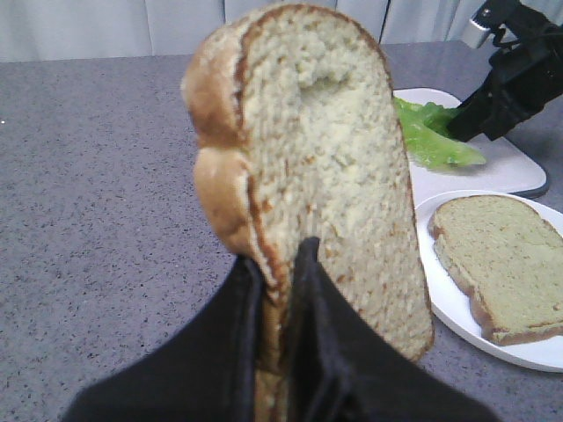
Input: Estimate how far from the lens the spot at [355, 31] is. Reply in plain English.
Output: In this image, the depth of the spot at [355, 31] is roughly 143mm.
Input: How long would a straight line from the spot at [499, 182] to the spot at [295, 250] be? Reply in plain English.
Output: The spot at [499, 182] and the spot at [295, 250] are 409mm apart.
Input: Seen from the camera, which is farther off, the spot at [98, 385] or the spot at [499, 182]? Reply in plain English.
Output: Of the spot at [98, 385] and the spot at [499, 182], the one with the larger depth is the spot at [499, 182].
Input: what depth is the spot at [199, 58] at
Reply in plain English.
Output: Measured from the camera, the spot at [199, 58] is 110mm away.
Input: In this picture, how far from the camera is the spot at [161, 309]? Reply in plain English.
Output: In camera coordinates, the spot at [161, 309] has a depth of 321mm.
